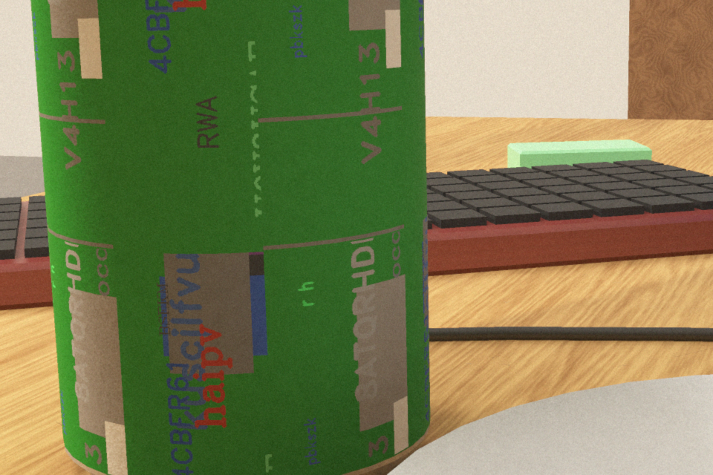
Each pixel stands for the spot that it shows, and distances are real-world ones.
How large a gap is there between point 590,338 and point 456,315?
44 millimetres

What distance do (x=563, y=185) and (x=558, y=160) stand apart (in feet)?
0.285

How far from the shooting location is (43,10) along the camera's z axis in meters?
0.217

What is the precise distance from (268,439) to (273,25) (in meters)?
0.071

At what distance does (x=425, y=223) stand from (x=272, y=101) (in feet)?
0.155

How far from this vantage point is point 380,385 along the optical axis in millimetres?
225

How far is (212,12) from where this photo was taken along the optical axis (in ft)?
0.659

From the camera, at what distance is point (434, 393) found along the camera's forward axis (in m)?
0.282

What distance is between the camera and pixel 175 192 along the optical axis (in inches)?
8.16

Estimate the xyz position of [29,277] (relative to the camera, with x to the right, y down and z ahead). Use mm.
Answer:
(-98, 12, 370)

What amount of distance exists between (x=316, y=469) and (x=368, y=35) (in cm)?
7.7

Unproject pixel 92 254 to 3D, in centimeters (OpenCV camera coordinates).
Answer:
(-4.6, 0.3, 21.7)

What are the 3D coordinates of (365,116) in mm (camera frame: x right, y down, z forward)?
(1, -21, 214)

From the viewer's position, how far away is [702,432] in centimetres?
21.7

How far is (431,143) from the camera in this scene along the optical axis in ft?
2.541

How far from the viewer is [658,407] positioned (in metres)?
0.222

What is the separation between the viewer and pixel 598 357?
307mm

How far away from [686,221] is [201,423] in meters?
0.250
